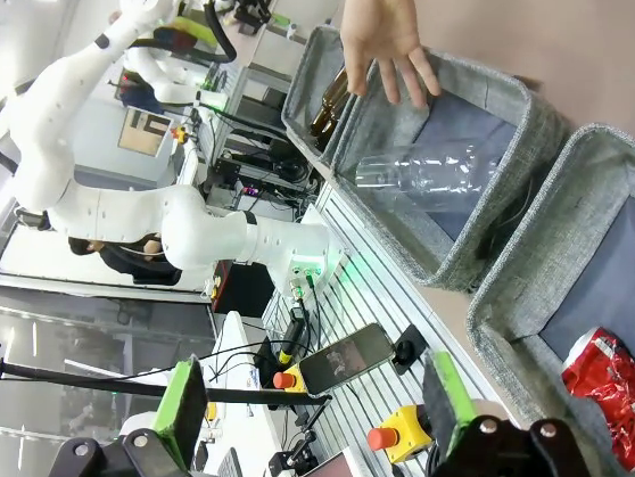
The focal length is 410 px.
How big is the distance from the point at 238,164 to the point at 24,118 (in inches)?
72.33

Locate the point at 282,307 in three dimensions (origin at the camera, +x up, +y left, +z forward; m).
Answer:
(-0.192, 0.096, 1.133)

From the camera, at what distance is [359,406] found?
2.587 feet

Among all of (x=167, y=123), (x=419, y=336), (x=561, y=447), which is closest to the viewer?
(x=561, y=447)

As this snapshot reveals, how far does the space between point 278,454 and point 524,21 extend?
0.934 m

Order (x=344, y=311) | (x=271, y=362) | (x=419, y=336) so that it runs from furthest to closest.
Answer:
(x=271, y=362) > (x=344, y=311) > (x=419, y=336)

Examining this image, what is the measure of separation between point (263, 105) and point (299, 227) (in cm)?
185.2

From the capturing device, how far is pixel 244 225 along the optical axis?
94.5cm

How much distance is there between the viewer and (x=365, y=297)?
2.811 ft

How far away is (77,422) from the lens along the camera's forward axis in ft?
8.288

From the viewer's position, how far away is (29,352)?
2.721 m

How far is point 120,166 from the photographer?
5.246m

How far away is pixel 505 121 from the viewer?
0.444 meters

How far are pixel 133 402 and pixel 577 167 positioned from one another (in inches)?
132.00

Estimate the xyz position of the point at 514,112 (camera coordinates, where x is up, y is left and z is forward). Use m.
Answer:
(0.144, -0.224, 0.418)

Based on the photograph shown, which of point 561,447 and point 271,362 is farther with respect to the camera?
point 271,362

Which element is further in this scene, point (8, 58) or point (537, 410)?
point (8, 58)

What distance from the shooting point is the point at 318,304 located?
0.998m

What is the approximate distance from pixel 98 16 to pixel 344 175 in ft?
15.796

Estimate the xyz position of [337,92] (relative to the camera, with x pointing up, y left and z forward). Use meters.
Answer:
(0.271, -0.038, 0.736)

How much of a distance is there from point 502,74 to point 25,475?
10.971ft

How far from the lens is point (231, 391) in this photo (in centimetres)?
63.5

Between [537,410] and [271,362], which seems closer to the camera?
[537,410]
